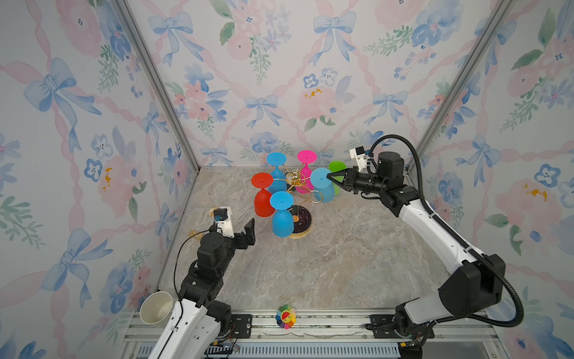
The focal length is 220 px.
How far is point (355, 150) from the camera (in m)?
0.724
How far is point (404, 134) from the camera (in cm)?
110.9
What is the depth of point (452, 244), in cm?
46.7
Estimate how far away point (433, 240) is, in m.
0.500
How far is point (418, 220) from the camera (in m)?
0.530
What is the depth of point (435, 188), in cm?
106.9
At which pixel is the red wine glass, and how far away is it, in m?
(262, 180), 0.773 m
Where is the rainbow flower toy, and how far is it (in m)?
(286, 317), 0.770 m
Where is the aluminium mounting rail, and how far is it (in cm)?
(315, 336), 74.0 cm
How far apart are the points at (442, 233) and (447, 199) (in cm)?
61.4
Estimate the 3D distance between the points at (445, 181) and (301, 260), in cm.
73.1
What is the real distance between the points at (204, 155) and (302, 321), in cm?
92.8
